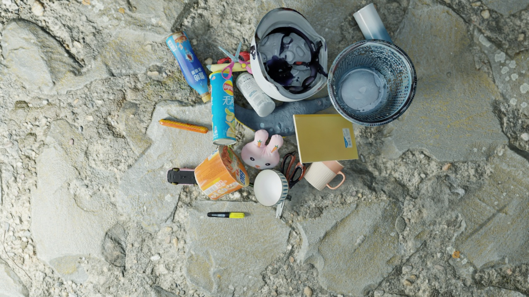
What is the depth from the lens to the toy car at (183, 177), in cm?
121.2
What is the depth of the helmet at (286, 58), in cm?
108.8
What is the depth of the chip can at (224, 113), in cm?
112.0
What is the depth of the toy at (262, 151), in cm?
115.6
